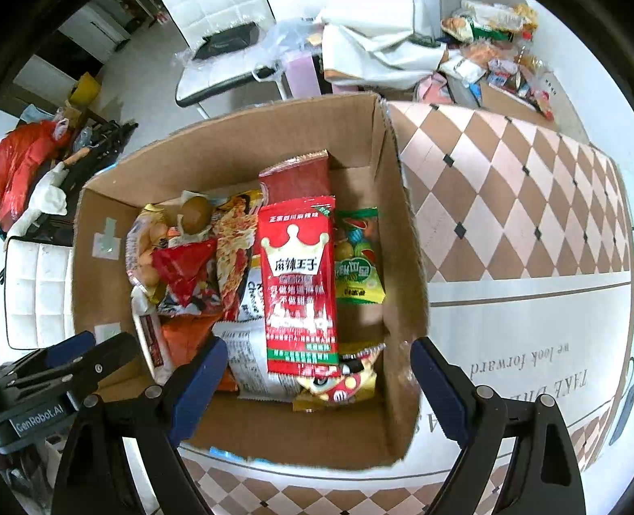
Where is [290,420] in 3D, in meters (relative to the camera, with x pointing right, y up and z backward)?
(-0.023, -0.140, -0.181)

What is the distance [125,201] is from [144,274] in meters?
0.116

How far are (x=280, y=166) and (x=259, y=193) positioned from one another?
0.033m

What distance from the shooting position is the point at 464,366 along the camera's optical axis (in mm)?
213

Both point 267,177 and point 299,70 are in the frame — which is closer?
point 267,177

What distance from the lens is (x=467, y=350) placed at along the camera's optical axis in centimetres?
21.4

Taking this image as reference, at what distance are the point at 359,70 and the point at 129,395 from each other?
2.873 feet

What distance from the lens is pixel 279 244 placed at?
179 mm

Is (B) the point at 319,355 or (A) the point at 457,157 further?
(A) the point at 457,157

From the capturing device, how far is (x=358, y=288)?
20.3 cm

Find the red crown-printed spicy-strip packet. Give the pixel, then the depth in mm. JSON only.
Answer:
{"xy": [299, 287], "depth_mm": 176}

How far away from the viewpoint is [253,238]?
213mm

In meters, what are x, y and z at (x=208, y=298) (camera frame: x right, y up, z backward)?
(-0.106, -0.039, -0.226)

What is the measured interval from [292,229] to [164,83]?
2.090 m

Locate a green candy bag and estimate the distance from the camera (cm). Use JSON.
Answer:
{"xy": [358, 259], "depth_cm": 19.6}

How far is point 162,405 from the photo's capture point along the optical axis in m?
0.059

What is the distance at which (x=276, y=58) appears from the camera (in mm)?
585

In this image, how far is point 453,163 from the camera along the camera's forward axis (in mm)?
237
